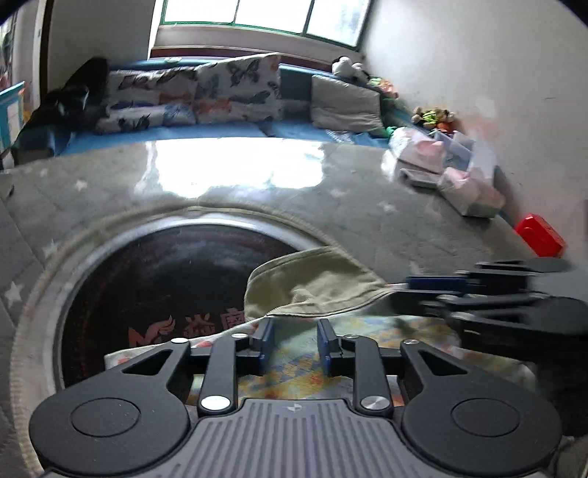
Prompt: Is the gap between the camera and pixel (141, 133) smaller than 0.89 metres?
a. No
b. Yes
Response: a

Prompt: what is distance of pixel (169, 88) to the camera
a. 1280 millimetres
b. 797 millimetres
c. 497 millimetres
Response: a

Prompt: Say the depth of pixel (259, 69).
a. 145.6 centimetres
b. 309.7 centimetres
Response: a

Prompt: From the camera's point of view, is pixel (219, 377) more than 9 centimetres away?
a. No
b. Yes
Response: a

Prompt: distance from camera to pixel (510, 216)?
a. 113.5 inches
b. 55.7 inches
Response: b

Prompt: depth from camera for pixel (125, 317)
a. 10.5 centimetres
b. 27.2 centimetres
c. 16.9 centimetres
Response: c

